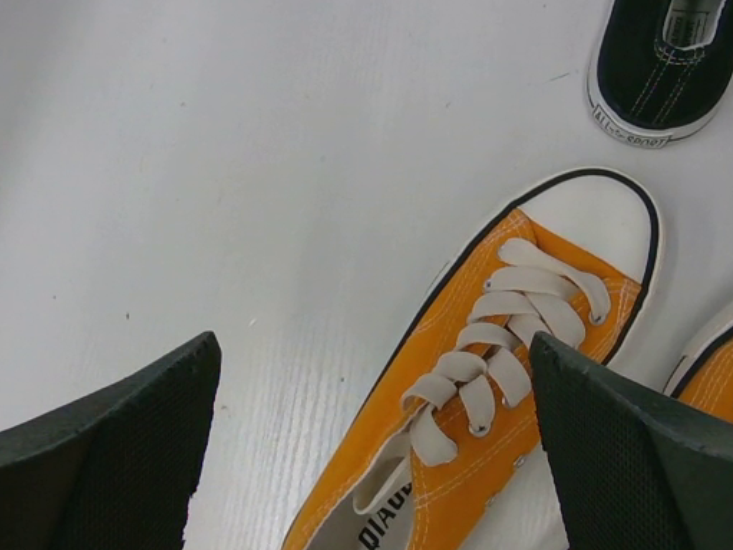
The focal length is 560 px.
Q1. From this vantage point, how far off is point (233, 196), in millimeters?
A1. Maybe 333 mm.

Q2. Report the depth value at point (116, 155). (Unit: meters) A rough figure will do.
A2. It's 0.36 m away.

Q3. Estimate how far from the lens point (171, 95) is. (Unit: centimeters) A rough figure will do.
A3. The depth is 36 cm.

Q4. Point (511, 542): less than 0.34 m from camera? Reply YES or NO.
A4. YES.

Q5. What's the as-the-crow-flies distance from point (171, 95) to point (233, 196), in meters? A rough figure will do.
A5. They're about 0.09 m apart.

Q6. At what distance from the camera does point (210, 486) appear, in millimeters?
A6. Maybe 294 mm.

